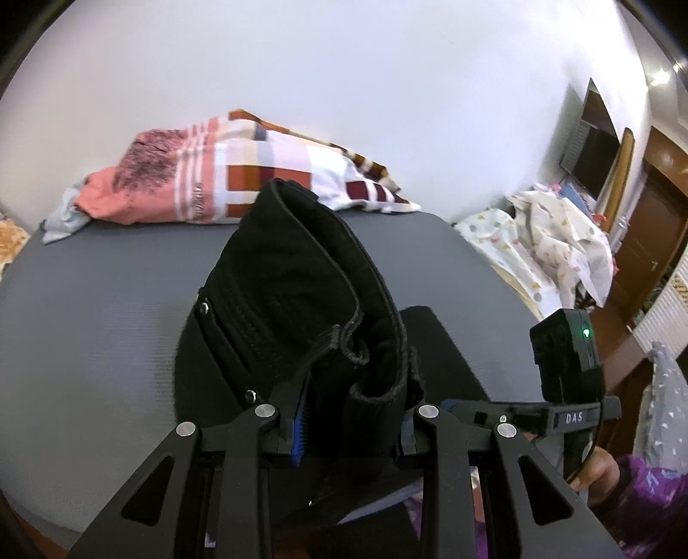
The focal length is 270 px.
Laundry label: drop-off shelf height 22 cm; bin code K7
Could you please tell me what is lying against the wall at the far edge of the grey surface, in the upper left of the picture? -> Folded patterned bedding
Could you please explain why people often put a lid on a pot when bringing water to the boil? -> A lid keeps heat and steam in, so the water boils faster.
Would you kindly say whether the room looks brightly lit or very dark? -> Brightly lit
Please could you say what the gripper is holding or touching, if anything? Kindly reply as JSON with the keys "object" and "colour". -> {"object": "fabric item with metal buttons", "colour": "black"}
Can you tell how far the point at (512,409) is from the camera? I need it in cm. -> 14.1 centimeters
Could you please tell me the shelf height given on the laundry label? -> The shelf height on the label is 22 cm.
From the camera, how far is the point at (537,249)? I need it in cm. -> 76.9 centimeters
